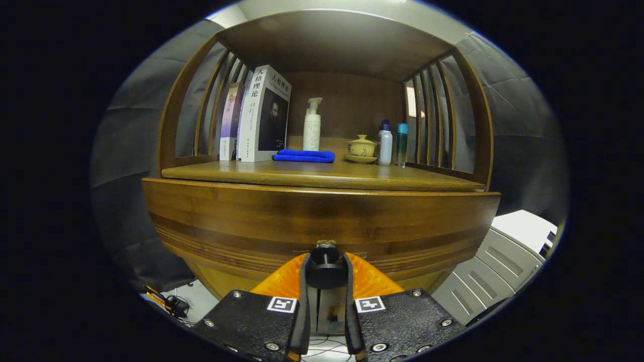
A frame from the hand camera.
the spot at pixel [262, 85] depth from viewpoint: 25.5 centimeters
which nearer the spot at pixel [224, 152] vs the spot at pixel [419, 247]: the spot at pixel [419, 247]
the spot at pixel [224, 142] vs the spot at pixel [262, 206] closest: the spot at pixel [262, 206]
depth to the spot at pixel [223, 137]: 31.1 centimeters
depth of the spot at pixel [267, 136]: 33.5 centimeters
straight-line distance the spot at pixel [223, 137] to the spot at pixel [224, 142]: 1.4 centimeters
the spot at pixel [262, 85] to the spot at pixel [262, 206] dist: 28.6 centimeters
point-to-point distance the spot at pixel [419, 247]–the spot at pixel [224, 152]: 42.5 centimeters
